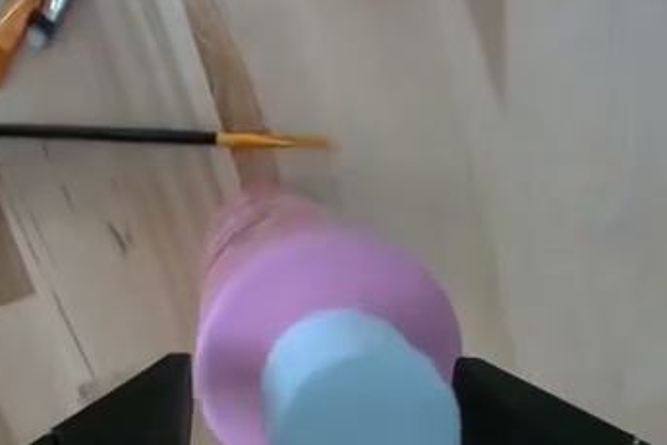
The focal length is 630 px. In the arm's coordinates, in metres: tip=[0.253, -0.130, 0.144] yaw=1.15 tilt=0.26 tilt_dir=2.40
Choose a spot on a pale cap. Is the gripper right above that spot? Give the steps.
Pale cap: pixel (314, 353)
Where the gripper would land: (327, 396)
Offset right in the image ~ -0.007 m
Offset up in the image ~ 0.013 m
Image right, in the arm's axes = (cos(yaw), sin(yaw)) = (cos(1.15), sin(1.15)) = (0.408, 0.913)
Image up, in the arm's axes = (-sin(yaw), cos(yaw)) = (-0.913, 0.408)
Move = offset right * image right + offset up * image up = -0.007 * (0.408, 0.913) + 0.013 * (-0.913, 0.408) = (-0.015, -0.001) m
New position = tip + move = (0.253, -0.130) + (-0.015, -0.001) = (0.238, -0.131) m
Length of the move = sqrt((-0.015)**2 + (-0.001)**2) = 0.015 m
Lined up (within 0.02 m)? 0.015 < 0.02, so yes
